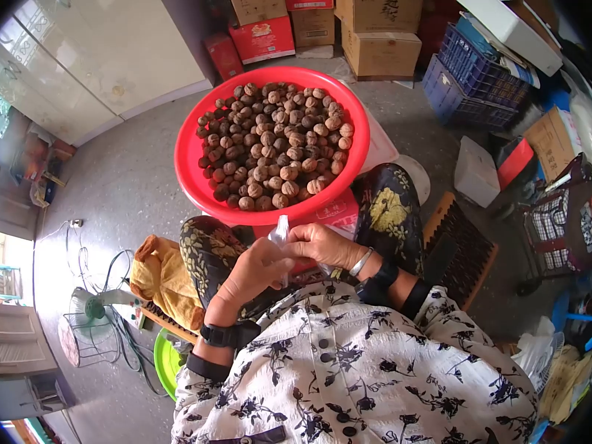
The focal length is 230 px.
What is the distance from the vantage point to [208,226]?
0.477m

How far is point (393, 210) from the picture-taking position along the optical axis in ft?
1.429

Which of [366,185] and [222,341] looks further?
[366,185]

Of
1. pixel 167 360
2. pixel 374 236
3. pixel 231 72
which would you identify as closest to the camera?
pixel 374 236

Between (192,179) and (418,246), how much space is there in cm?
53.9

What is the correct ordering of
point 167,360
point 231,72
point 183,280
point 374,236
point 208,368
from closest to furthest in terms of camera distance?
point 208,368 < point 374,236 < point 183,280 < point 167,360 < point 231,72

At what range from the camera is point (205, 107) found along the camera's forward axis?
573 millimetres

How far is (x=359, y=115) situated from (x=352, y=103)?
0.137ft

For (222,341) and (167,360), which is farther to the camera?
(167,360)

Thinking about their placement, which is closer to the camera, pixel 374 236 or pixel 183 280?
pixel 374 236

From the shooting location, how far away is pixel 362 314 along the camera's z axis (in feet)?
0.965

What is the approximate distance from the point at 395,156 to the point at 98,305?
4.120ft

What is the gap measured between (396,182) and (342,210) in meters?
0.173

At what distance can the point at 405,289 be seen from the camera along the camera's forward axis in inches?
13.62

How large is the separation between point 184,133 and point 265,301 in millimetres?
478

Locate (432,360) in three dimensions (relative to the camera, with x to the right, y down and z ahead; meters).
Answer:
(0.167, 0.166, 0.201)

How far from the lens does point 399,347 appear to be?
0.723 ft

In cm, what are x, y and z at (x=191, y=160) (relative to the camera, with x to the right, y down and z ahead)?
(-27.3, -16.3, 54.1)

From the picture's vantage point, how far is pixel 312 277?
0.545 meters

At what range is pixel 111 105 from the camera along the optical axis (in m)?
1.171

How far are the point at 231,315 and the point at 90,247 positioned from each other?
4.825 ft

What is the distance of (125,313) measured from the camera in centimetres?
87.9

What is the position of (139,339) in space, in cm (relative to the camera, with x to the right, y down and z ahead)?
(-82.9, 62.6, 88.4)
